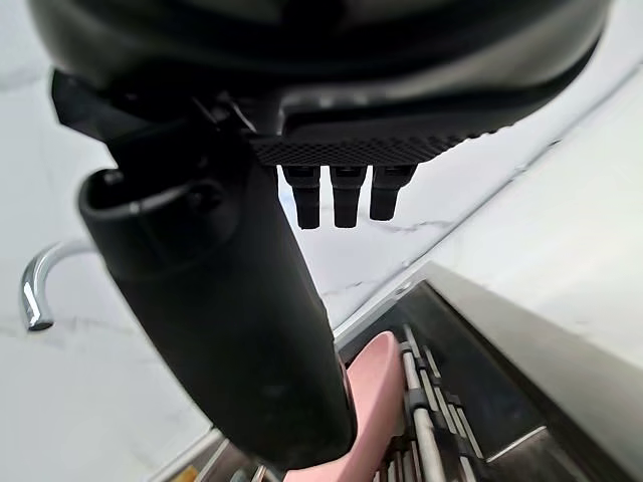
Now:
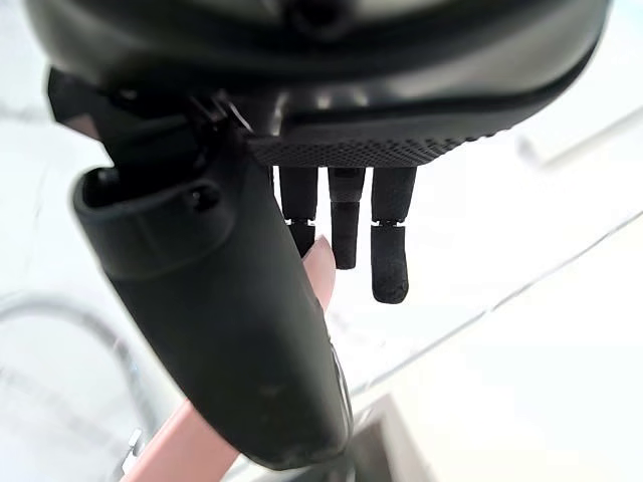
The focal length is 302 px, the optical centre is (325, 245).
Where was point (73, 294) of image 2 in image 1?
hidden
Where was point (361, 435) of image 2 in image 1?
[415, 288]
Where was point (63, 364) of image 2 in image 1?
hidden
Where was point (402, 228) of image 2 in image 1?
moved
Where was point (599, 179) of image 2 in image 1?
out of view
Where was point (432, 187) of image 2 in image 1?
hidden
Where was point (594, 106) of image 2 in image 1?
out of view
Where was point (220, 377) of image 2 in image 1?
on the gripper
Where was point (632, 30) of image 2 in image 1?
out of view
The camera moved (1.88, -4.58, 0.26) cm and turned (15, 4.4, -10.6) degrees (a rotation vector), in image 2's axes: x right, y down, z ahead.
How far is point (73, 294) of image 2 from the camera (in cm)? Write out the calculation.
Same point in image 1: hidden, so can't triangulate
Depth by eye ≈ 49.0 cm
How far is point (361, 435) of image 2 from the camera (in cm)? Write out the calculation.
Same point in image 1: (415, 288)
Lens distortion: small
With the camera's turn undone = (415, 288) rotated by (-15, -4.4, 10.6) degrees = (379, 387)
Disparity in y = 387 − 435 = -48 px
Pixels from centre = 387 − 245 = 142 px
Depth = (focal length × move down − pixels from centre × move ahead) ÷ disparity = (302 × (-4.58) − 142 × 0.26) ÷ (-48) = (-1383.16 − 36.92) ÷ (-48) = -1420.08 ÷ (-48) = 29.6 cm
